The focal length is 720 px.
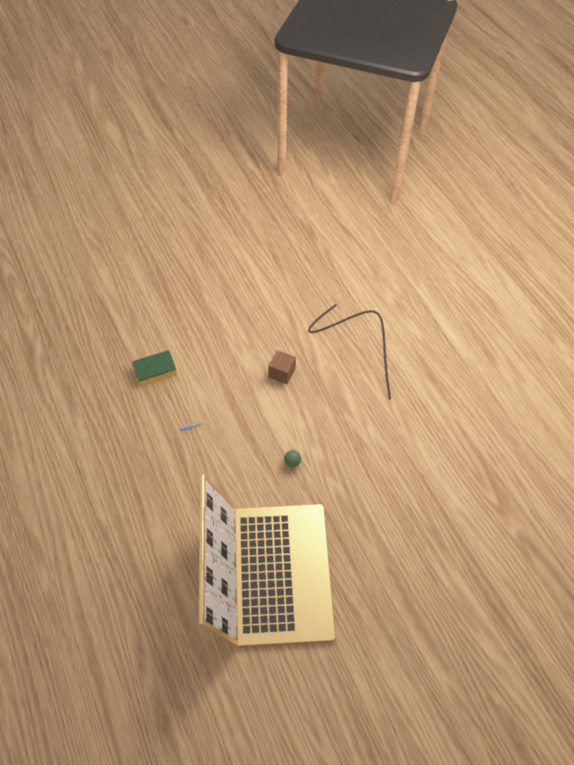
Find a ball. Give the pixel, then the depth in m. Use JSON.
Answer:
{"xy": [292, 459], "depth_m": 1.717}

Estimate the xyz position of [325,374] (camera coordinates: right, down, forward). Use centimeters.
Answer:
(10.2, -2.1, 190.3)

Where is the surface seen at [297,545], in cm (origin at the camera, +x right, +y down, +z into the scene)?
(2.5, 37.1, 162.7)

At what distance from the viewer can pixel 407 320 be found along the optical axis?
2010mm

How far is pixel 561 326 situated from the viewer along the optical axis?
2007mm

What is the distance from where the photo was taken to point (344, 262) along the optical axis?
2.128 m

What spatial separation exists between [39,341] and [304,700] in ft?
3.776

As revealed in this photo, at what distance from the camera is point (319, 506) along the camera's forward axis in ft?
5.516

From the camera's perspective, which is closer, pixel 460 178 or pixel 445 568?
pixel 445 568

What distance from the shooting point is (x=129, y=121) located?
2480 mm

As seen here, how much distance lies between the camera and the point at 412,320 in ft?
6.597

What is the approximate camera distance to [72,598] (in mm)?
1566

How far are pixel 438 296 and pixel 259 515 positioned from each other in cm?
84.5

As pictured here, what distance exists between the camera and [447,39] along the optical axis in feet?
9.143

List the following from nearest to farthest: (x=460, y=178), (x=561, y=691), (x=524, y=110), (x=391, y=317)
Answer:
1. (x=561, y=691)
2. (x=391, y=317)
3. (x=460, y=178)
4. (x=524, y=110)

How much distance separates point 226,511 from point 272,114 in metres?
1.529

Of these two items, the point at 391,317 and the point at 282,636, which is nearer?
the point at 282,636

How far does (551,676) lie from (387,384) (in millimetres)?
778
